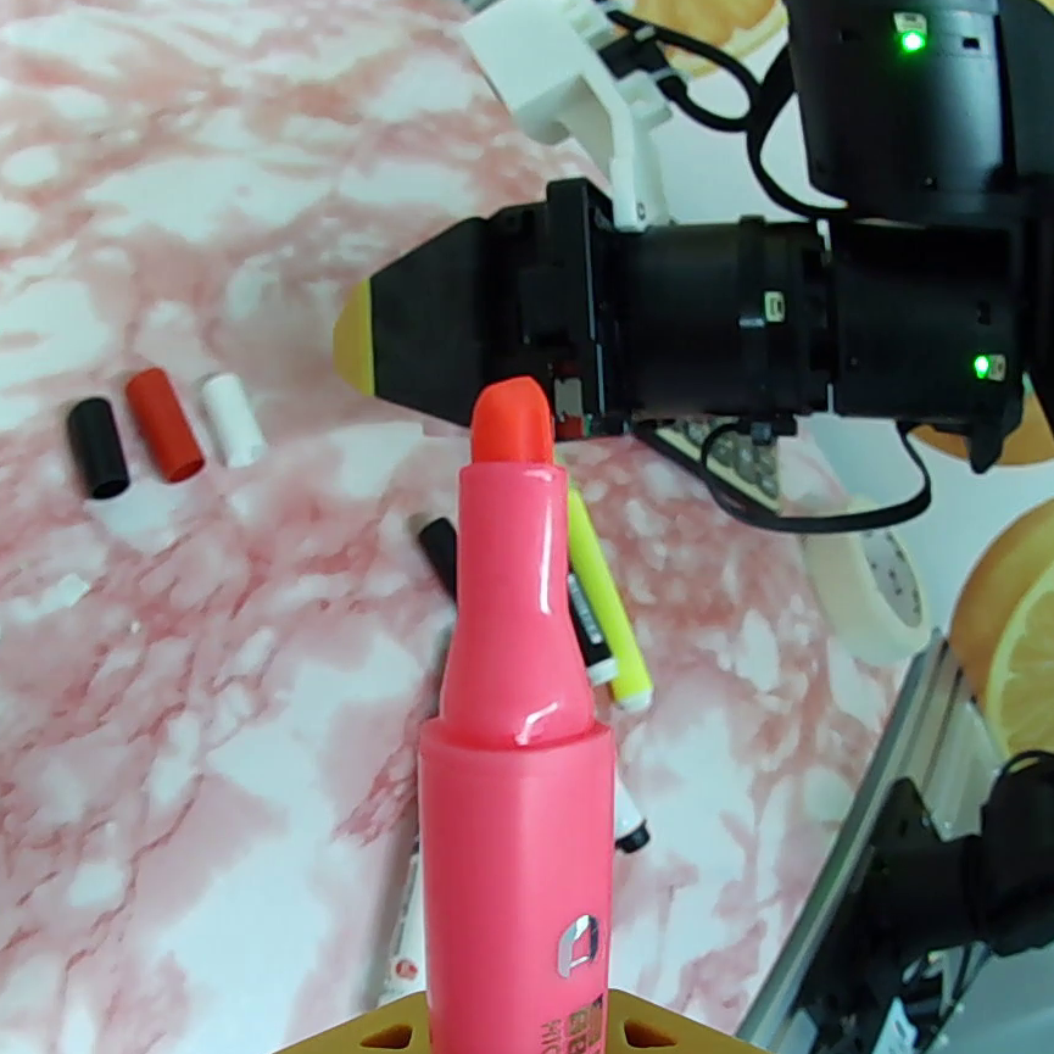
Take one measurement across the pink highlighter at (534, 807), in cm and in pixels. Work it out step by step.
Actual size ≈ 1.4 cm
Edge pixels: (420, 807), (612, 807)
Size in the image = 612 − 420 = 192 px
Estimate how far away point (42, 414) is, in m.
0.228
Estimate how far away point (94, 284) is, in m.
0.257
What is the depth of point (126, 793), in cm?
20.6
